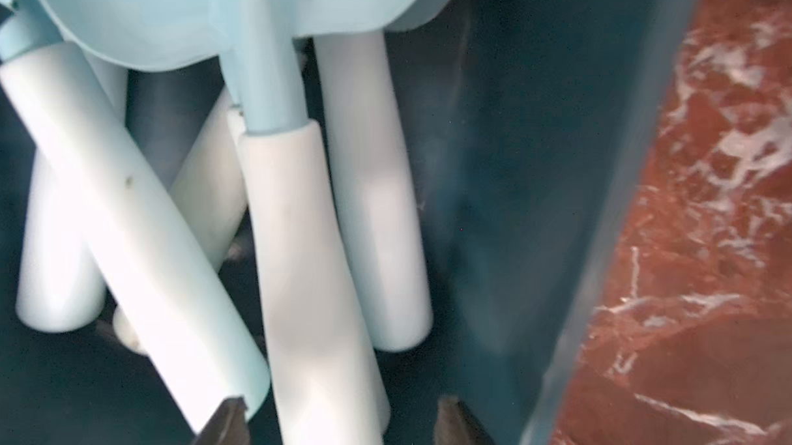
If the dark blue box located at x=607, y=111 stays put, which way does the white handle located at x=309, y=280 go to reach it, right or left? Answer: right
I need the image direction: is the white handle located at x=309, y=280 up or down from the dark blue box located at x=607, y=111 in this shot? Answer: down
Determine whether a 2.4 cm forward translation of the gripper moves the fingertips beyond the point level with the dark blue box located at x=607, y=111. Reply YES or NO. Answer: YES
